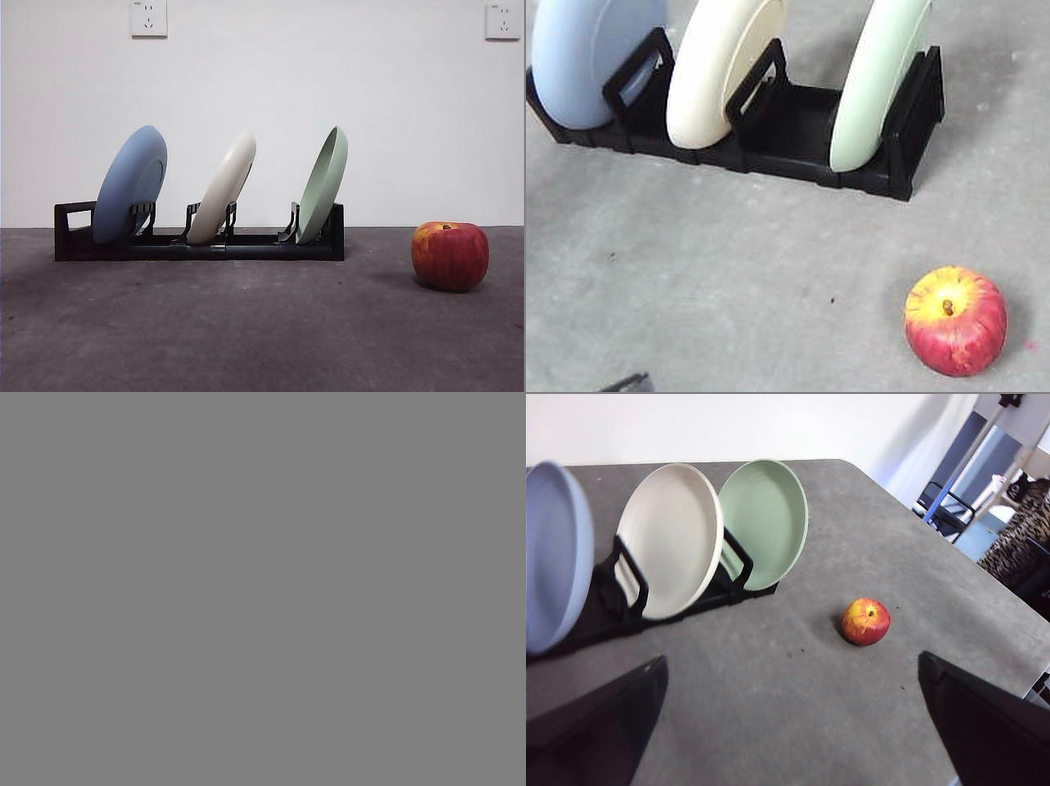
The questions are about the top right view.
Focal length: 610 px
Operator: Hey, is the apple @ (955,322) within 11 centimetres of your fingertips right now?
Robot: no
